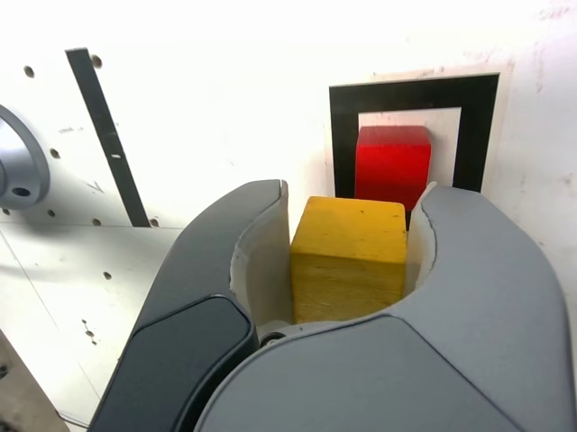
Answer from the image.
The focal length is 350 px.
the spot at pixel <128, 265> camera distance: 35.3 centimetres
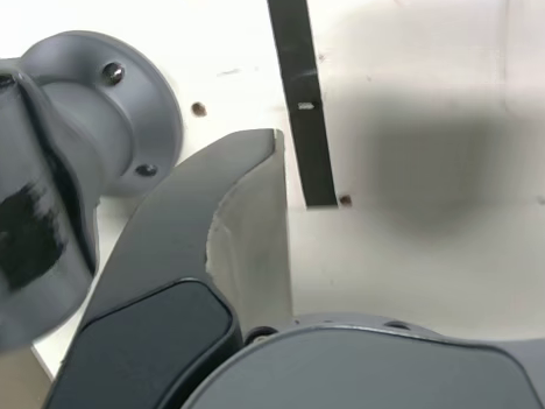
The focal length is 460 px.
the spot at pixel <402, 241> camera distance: 28.9 centimetres
